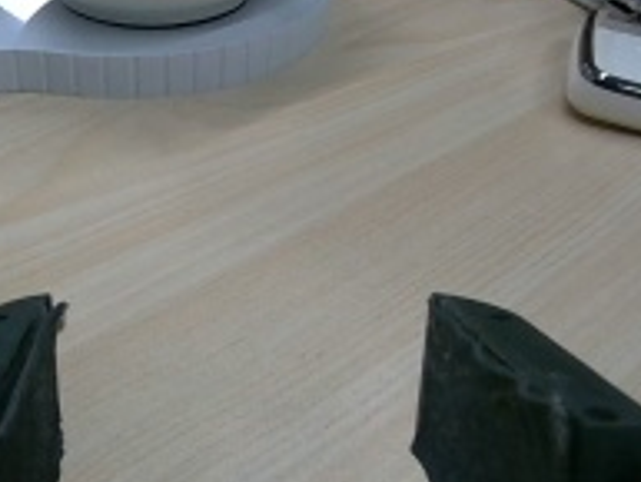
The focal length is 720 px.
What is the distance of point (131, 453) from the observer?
0.138 m

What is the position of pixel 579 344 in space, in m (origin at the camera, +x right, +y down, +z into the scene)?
(0.060, 0.025, 0.184)

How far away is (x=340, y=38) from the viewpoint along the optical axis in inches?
11.71

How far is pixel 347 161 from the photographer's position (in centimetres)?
23.1

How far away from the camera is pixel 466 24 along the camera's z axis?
1.045 ft

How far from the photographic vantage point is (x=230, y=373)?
159 millimetres

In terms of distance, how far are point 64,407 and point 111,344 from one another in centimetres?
2.0

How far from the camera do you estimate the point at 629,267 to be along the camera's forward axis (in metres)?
0.209

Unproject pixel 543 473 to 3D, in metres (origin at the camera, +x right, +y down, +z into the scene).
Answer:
(0.022, 0.024, 0.076)

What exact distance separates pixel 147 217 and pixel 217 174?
29 mm

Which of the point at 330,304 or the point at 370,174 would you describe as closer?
the point at 330,304

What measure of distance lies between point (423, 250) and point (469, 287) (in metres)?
0.016

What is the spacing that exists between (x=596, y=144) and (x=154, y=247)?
0.498 feet

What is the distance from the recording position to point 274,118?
24.5 cm

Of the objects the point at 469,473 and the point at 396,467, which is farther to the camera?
the point at 396,467

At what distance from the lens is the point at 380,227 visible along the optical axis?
0.208 meters

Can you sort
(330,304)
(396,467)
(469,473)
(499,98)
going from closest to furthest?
(469,473)
(396,467)
(330,304)
(499,98)

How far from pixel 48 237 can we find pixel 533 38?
217 mm

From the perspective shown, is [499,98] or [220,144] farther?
[499,98]

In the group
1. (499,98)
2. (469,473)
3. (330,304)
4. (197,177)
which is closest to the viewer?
(469,473)

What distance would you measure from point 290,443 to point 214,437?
0.016 m

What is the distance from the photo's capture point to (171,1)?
0.766ft

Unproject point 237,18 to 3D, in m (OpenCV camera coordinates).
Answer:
(-0.031, -0.080, 0.265)
